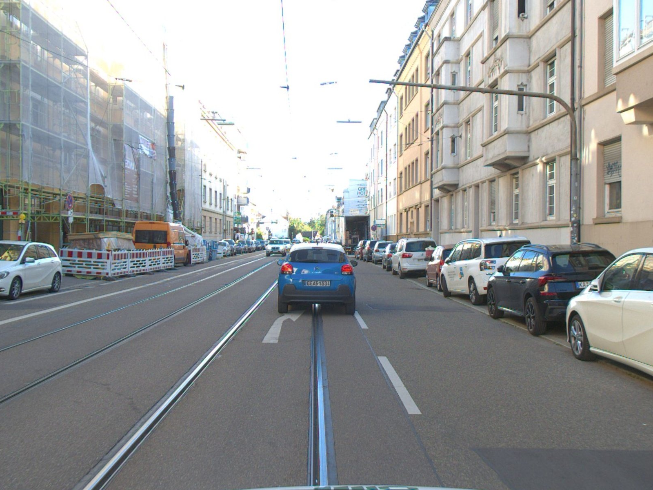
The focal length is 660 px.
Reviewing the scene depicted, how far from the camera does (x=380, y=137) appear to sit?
253 feet

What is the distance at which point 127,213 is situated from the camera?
42.4m

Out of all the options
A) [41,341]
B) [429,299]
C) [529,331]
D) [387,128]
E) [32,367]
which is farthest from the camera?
[387,128]

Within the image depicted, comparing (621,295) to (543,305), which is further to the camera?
(543,305)

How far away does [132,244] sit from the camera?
31.9 meters

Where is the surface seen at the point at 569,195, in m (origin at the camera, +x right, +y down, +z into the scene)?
(7.47, -1.44, 20.24)

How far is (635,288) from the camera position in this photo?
25.5 feet

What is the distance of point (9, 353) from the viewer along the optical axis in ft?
29.8

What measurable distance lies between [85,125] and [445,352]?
2453cm

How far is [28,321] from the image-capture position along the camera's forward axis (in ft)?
42.1

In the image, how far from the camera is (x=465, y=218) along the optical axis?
114 feet

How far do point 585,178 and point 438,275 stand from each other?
5769mm

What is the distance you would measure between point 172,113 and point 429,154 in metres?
17.9

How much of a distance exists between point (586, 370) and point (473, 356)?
4.96 ft

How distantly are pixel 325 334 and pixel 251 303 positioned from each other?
597cm

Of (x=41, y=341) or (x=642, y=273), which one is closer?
(x=642, y=273)

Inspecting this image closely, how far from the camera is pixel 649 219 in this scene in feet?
50.4

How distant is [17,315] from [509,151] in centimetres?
1704

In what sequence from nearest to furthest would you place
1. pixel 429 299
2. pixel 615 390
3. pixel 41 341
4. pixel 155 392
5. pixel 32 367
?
pixel 155 392 → pixel 615 390 → pixel 32 367 → pixel 41 341 → pixel 429 299

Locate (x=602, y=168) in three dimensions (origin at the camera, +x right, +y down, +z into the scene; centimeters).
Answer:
(760, -202, 1809)

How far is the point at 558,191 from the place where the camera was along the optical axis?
68.6 feet

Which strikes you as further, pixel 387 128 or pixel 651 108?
pixel 387 128

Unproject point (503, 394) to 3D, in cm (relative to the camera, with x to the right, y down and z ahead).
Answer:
(188, 150, 697)
